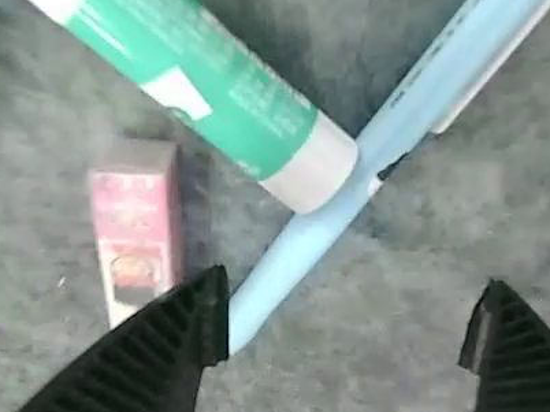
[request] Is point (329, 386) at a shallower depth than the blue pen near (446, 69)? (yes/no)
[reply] no
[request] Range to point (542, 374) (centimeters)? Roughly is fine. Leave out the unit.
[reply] 10
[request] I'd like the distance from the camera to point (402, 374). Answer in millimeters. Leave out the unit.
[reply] 178
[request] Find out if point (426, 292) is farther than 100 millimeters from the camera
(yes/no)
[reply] yes
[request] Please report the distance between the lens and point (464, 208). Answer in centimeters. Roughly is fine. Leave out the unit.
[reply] 15
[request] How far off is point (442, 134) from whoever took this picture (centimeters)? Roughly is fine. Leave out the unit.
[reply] 14
